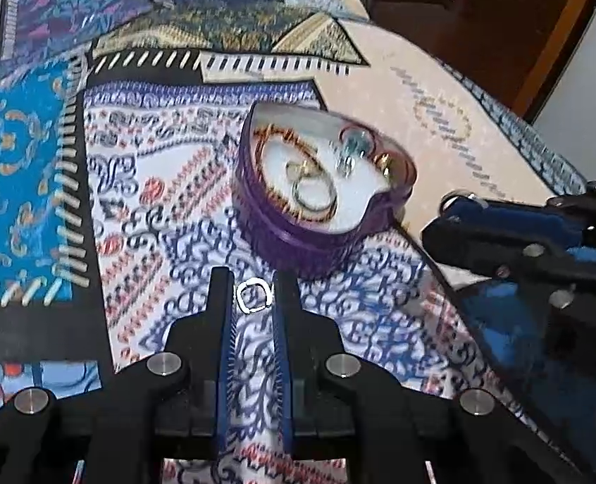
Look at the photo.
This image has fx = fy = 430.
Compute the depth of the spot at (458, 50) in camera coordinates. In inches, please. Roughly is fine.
About 70in.
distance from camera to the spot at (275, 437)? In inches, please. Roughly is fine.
About 6in.
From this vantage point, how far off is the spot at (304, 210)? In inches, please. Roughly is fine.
About 8in.
